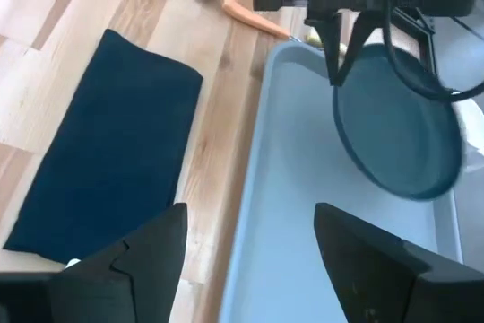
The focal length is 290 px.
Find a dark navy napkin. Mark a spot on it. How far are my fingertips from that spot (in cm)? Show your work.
Where the fingertips would meet: at (252, 212), depth ≈ 10.9 cm
Dark navy napkin: at (108, 144), depth ≈ 28.0 cm
Forward = object depth − fingertip depth = 28.0 − 10.9 = 17.1 cm
Right of the fingertips ≈ -12.3 cm
Down from the fingertips ≈ -3.6 cm
Straight-line distance = √(forward² + right² + down²) = √(17.1² + (-12.3)² + (-3.6)²) = 21.4 cm
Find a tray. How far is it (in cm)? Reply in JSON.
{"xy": [295, 225], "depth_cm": 34.2}
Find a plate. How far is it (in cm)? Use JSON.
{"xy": [398, 126], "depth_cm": 34.7}
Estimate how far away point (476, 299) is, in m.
0.05
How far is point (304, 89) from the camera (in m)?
0.42
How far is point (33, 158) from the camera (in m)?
0.25
